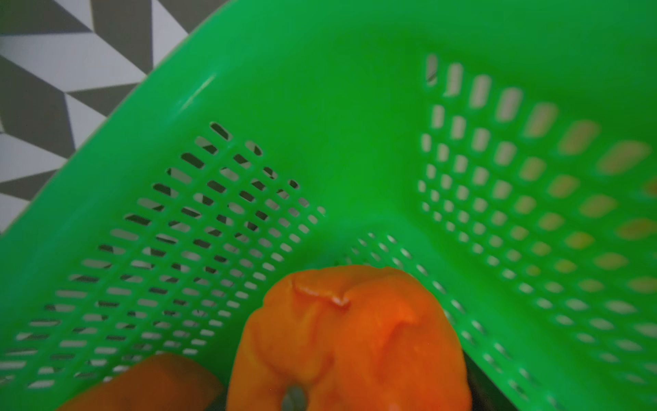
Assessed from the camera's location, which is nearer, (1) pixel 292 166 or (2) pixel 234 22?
(2) pixel 234 22

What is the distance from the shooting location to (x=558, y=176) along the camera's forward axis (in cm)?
6.9

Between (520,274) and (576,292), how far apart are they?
0.02 metres

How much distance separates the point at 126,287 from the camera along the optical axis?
9.6cm

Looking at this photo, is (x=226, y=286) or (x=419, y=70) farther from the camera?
(x=226, y=286)

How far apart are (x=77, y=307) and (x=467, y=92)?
160 mm

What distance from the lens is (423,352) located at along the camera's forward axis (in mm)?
64

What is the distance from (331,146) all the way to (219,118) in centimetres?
4.6

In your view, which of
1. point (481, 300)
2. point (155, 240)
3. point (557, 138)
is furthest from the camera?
point (481, 300)

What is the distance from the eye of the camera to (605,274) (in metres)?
0.08

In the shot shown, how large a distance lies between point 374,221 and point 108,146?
114 mm

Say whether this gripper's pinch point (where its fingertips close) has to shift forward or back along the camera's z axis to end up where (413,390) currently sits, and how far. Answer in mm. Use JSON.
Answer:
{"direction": "back", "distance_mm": 37}

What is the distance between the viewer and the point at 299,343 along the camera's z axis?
2.68 inches

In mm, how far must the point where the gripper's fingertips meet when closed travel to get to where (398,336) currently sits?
37

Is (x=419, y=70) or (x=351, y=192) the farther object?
(x=351, y=192)

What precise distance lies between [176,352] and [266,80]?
0.445 ft

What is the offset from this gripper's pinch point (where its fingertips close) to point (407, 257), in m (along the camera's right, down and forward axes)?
(0.033, -0.031, 0.032)

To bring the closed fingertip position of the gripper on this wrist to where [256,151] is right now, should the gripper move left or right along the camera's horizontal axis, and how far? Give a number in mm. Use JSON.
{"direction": "left", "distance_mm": 38}

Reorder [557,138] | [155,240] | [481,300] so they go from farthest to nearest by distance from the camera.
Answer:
[481,300], [155,240], [557,138]

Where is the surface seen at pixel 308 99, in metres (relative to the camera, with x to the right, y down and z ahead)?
(-0.015, -0.044, 0.089)

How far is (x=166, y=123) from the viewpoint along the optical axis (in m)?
0.07

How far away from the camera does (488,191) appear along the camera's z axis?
0.302ft

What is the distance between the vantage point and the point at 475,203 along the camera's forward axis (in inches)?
3.92

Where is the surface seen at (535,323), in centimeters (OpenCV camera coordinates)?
(8.6, 4.4, 10.5)

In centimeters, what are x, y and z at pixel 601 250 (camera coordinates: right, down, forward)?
(8.2, 0.9, 7.4)

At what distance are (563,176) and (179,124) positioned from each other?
0.12m

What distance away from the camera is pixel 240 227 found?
0.11 metres
